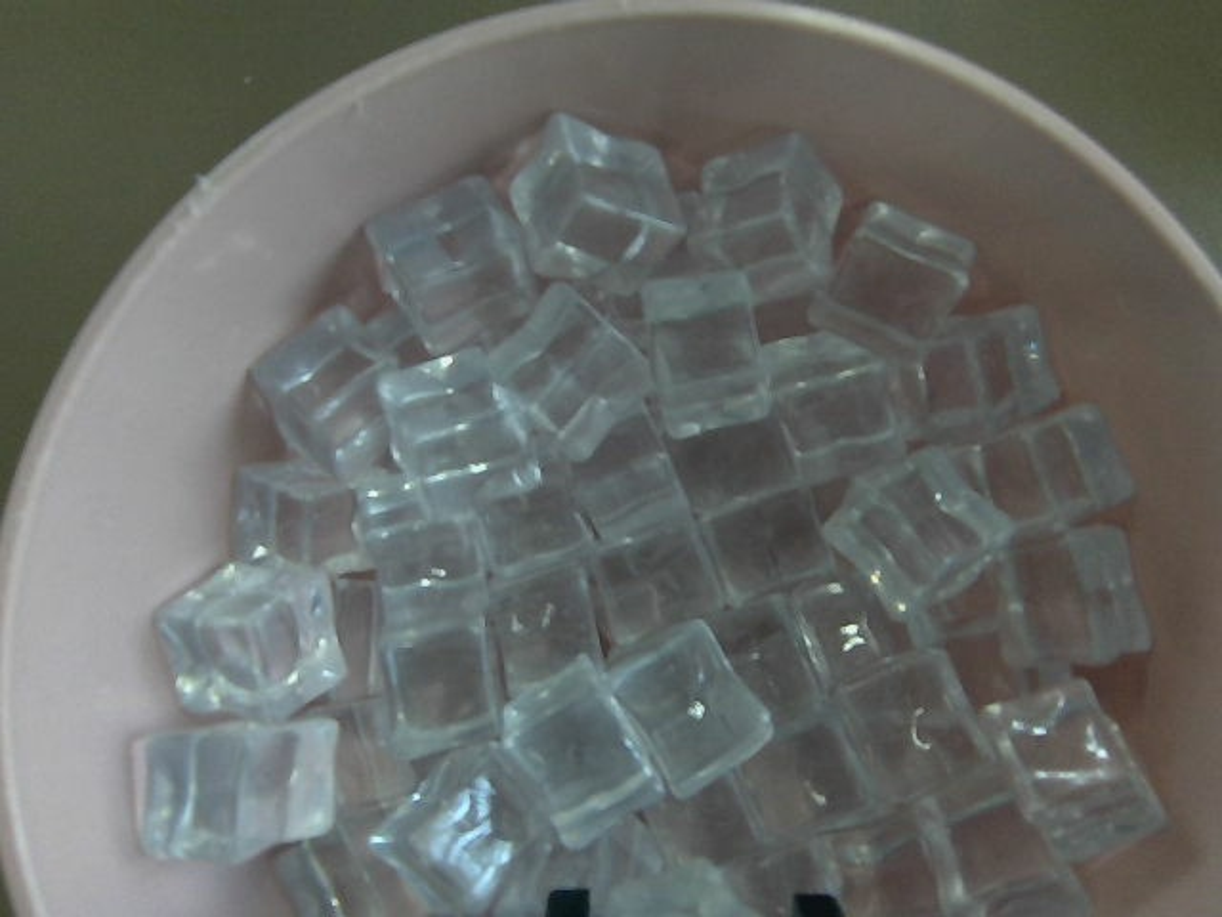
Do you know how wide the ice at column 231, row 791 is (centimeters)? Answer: 2.1 cm
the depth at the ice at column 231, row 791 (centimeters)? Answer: 14.2 cm
